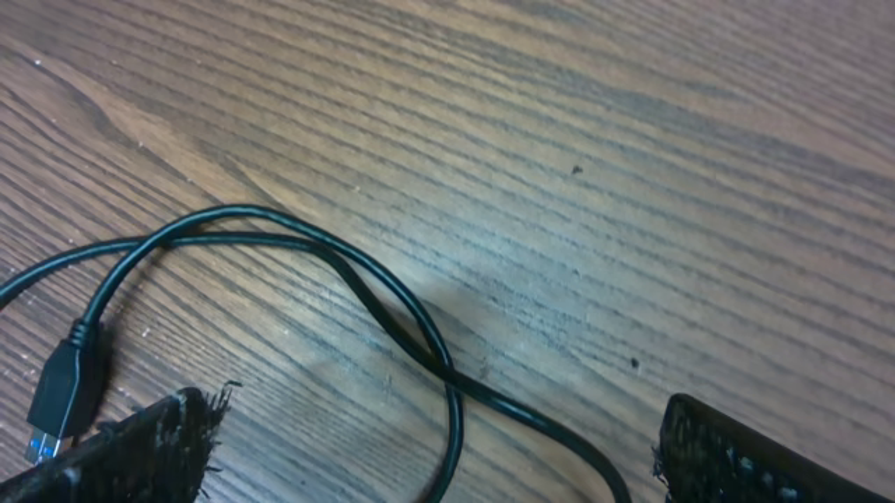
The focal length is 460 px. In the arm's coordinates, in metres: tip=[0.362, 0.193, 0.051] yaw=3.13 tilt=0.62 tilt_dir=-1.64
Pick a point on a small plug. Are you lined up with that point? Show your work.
Small plug: pixel (73, 375)
Where the gripper would land if it went straight down: (436, 386)
Gap right in the picture ≈ -0.114 m
Gap up in the picture ≈ 0.005 m
Picture right, in the arm's axes = (cos(yaw), sin(yaw)) = (cos(3.13), sin(3.13)) = (-1.000, 0.012)
Picture up, in the arm's axes = (-sin(yaw), cos(yaw)) = (-0.012, -1.000)
Move = gap right × picture right + gap up × picture up = -0.114 × (-1.000, 0.012) + 0.005 × (-0.012, -1.000) = (0.114, -0.006) m
Target = tip + move = (0.362, 0.193) + (0.114, -0.006) = (0.476, 0.187) m
Length of the move = √(0.114² + (-0.006)²) = 0.114 m
Lined up (within 0.02 m)? 0.114 ≥ 0.02, so no
